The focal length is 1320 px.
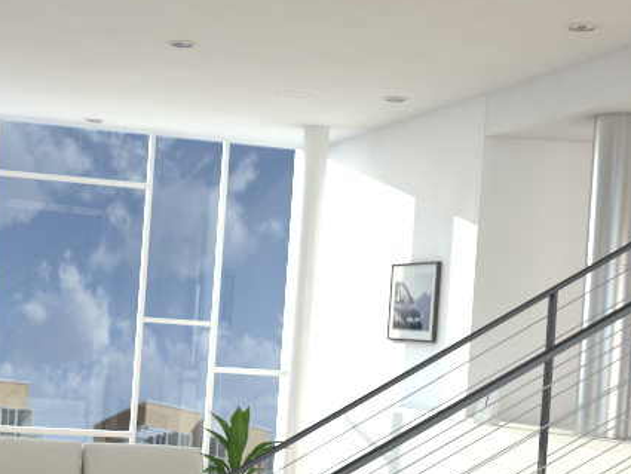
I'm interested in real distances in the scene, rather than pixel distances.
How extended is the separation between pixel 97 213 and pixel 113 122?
0.65 metres

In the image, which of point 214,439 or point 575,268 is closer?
point 575,268

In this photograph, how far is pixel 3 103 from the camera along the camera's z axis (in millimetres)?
7522

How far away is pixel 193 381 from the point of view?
853 centimetres

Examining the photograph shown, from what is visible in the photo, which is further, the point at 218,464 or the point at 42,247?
the point at 42,247

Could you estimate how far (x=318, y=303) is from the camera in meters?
8.46

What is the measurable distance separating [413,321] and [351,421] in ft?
2.03

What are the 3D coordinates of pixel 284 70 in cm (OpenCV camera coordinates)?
(-15, -77, 620)

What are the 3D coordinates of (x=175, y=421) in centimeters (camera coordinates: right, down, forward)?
(-90, 120, 847)

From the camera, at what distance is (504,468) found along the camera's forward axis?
17.8 ft

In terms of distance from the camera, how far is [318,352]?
8.38m

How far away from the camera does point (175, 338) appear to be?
27.9ft

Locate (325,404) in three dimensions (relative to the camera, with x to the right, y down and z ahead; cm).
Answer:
(6, 104, 818)

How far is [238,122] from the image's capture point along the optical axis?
781 centimetres

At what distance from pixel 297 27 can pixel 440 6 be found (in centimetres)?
66

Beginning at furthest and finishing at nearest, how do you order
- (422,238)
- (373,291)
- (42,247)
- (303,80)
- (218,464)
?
(42,247) > (373,291) > (422,238) > (303,80) > (218,464)

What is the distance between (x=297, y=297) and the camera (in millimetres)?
7710

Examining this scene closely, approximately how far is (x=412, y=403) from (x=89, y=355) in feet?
7.64

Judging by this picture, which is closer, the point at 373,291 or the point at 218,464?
the point at 218,464

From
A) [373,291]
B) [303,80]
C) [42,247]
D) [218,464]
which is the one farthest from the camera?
[42,247]

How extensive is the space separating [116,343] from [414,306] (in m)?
2.24

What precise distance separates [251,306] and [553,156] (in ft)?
9.05

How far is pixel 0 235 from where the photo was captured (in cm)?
813
